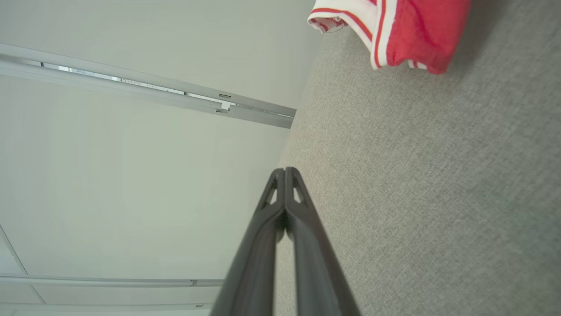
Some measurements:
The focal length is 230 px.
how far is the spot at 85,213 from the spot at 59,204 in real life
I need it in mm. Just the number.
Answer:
80
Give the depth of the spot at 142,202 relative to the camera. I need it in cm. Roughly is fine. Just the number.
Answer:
75
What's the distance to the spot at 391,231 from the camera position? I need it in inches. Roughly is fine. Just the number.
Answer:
7
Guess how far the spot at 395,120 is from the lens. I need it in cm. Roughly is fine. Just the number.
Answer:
18
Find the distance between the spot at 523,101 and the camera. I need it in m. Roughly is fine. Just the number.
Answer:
0.11
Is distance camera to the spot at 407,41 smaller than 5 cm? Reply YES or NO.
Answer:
NO.
